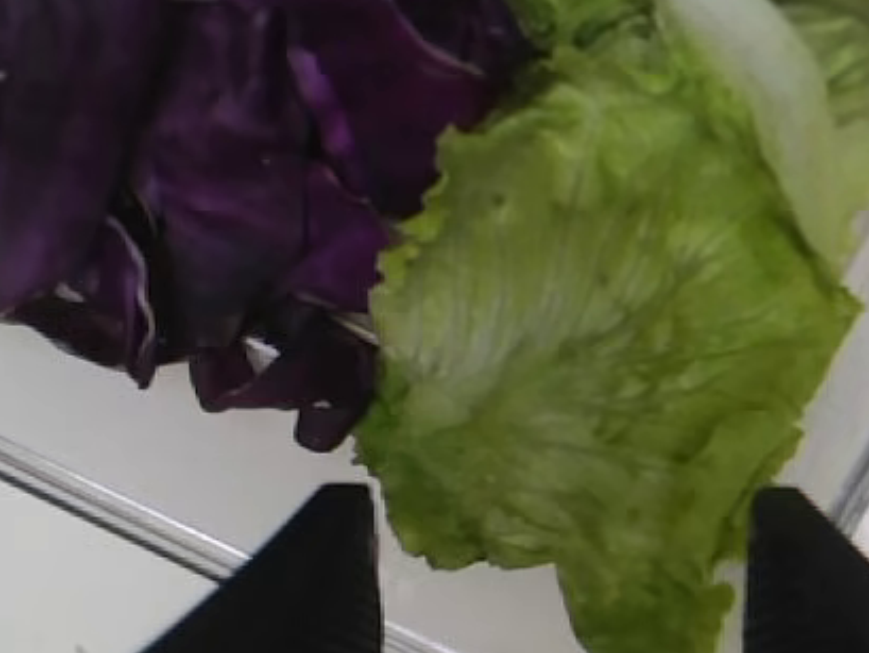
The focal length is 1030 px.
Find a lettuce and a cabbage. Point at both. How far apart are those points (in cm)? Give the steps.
Lettuce: pixel (602, 315), depth ≈ 17.8 cm
Cabbage: pixel (158, 81), depth ≈ 17.7 cm
Difference across the image ≈ 8.5 cm
Depth difference = 17.8 − 17.7 = 0.1 cm
Total distance = √(difference across the image² + depth difference²) = √(8.5² + 0.1²) = 8.5 cm
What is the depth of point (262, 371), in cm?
19.7
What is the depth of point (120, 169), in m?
0.187
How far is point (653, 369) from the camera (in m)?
0.175
